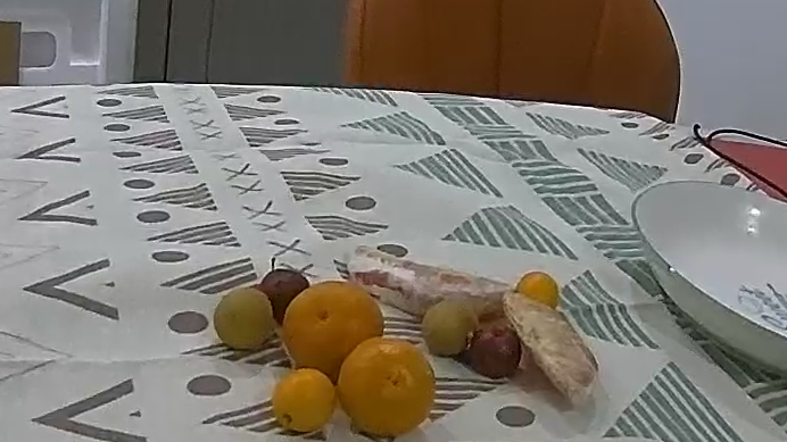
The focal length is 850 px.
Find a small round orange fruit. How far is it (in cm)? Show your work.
Position in the image: (388, 381)
Edge pixels: (338, 387), (435, 387)
Apparent size = 435 − 338 = 97 px
Real size ≈ 3.7 cm
Depth = focal length × real size ÷ apparent size = 850 × 3.7 ÷ 97 = 32.4 cm
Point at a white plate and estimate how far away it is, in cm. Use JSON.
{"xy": [779, 283], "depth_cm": 46.8}
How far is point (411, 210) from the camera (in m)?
0.48
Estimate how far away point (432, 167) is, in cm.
54.1
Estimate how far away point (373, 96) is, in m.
0.67
